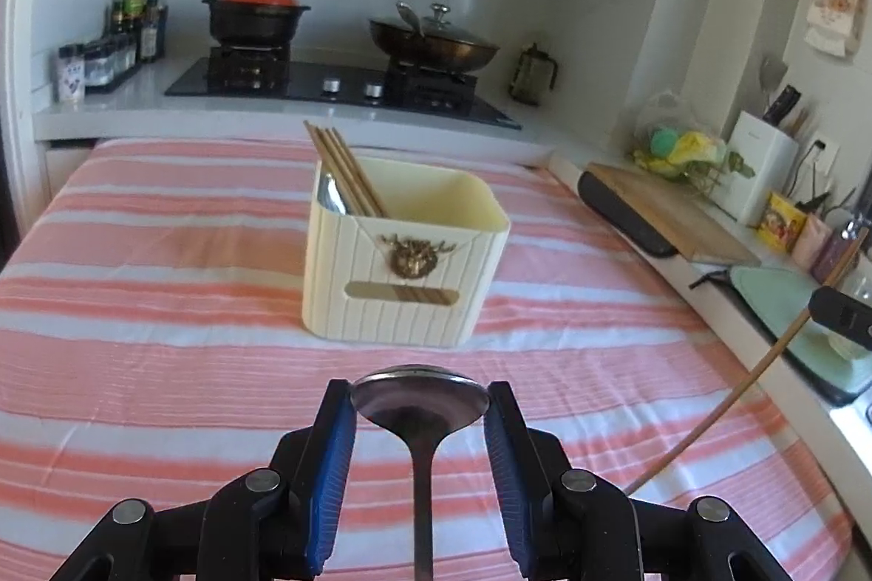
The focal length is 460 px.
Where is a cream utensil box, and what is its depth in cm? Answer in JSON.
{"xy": [410, 277], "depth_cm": 36.3}
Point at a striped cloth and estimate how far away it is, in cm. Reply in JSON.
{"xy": [118, 361], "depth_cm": 30.8}
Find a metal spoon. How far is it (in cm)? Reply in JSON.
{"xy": [422, 404], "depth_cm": 10.9}
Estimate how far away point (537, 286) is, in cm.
53.2
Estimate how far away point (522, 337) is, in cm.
45.5
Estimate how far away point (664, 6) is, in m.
0.83
